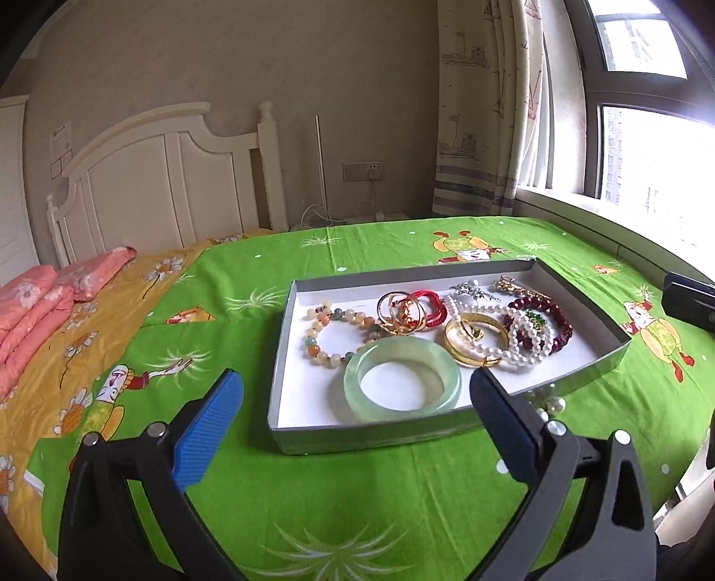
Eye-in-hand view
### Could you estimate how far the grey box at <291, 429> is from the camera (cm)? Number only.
12.8

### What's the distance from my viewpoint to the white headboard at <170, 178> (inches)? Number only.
37.2

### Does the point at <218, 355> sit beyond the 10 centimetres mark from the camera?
Yes

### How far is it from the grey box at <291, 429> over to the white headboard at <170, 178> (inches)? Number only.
50.6

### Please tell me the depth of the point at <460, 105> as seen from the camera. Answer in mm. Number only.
751

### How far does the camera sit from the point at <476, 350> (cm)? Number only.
20.4

